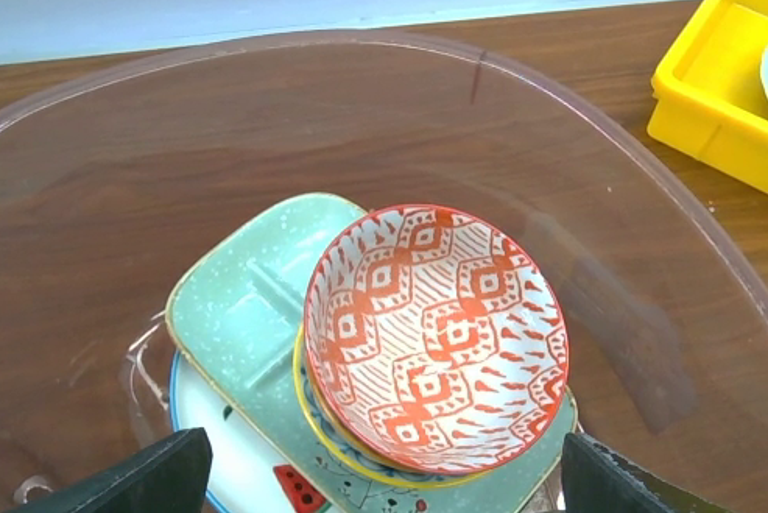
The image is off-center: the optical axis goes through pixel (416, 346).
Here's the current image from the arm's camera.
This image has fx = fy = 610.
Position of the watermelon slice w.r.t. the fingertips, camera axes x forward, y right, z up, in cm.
(16.1, -4.7, -5.4)
